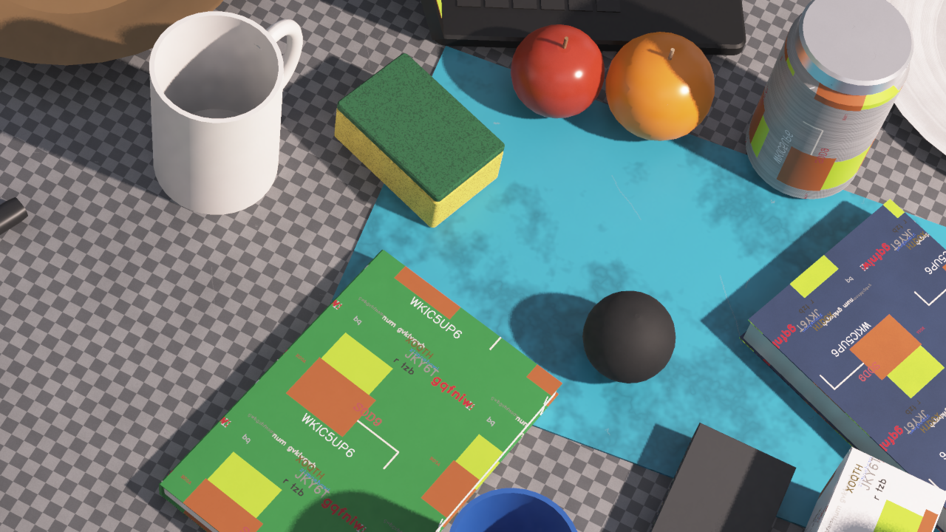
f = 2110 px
### Is the ball located at x=629, y=337 out past 59 centimeters from the camera?
Yep

### i need the depth for the point at x=70, y=299
(in cm)
129 centimeters

### So how far away from us is the point at x=847, y=255 in this picture, in cm?
134 centimeters

### What is the depth value of the point at x=468, y=333, in cm?
129 centimeters

### How far away does the jar located at x=828, y=95 sit from the point where this was shot, in cm?
128 centimeters

### How far apart are the point at x=287, y=411 and the ball located at x=629, y=337 in real space, point to point, in cm?
21 centimeters

### Compute the depth of the mug located at x=213, y=86 in camera coordinates. (in cm)
134 centimeters

### Let me know the depth of the point at x=287, y=411. (in cm)
125 centimeters

